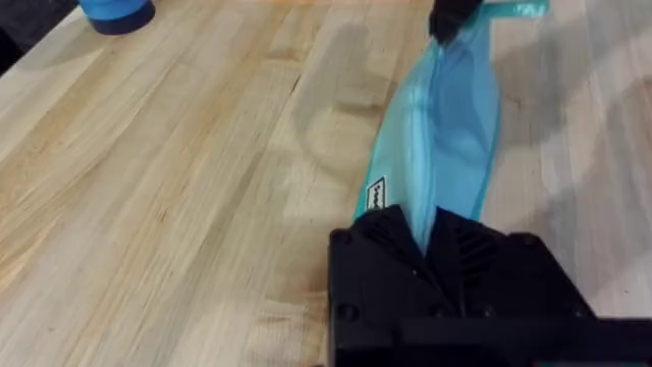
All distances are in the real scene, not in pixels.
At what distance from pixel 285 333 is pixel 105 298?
13.1 centimetres

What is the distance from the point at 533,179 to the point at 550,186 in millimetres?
13

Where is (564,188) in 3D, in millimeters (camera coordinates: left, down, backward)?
(-189, 1, -290)

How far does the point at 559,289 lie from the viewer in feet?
0.372

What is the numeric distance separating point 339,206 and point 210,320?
123 mm

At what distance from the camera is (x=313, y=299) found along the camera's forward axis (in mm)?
252

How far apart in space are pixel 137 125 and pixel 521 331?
0.354 metres

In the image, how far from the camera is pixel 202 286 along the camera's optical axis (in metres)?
0.261

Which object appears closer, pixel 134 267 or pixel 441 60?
pixel 441 60

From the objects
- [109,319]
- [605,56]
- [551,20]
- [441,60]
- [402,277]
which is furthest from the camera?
[551,20]

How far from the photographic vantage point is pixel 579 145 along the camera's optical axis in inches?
12.28

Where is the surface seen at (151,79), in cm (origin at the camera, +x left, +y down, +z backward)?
(17.8, -11.2, -38.5)

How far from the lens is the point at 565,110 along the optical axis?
33.4 centimetres

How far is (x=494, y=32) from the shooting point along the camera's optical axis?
15.80 inches

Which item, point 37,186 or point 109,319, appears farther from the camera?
point 37,186

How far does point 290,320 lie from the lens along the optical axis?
245mm

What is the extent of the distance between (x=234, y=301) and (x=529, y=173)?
247 mm

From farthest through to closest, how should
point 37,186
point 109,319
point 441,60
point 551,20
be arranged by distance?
point 551,20 → point 37,186 → point 109,319 → point 441,60

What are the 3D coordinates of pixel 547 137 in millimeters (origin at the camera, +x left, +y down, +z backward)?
(-193, -43, -318)

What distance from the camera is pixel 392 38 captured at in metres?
0.402

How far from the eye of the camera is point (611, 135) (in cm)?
31.6

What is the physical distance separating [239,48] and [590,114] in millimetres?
348
